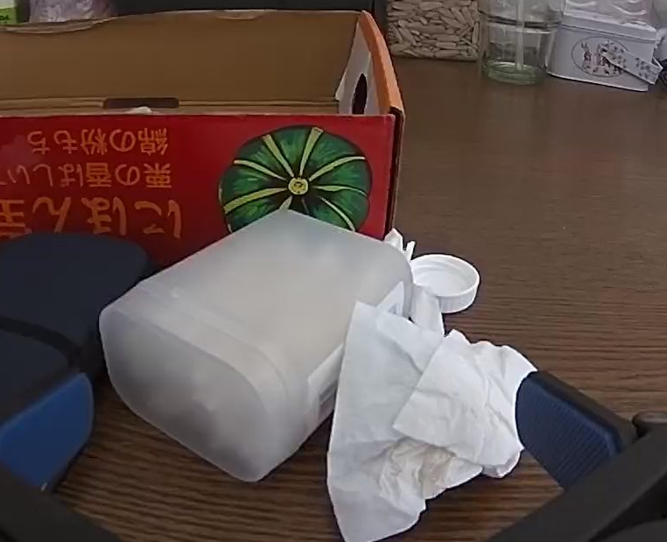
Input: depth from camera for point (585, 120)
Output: Its depth is about 47.2 cm.
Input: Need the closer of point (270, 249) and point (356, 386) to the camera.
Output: point (356, 386)
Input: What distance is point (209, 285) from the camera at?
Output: Depth: 19.1 cm.
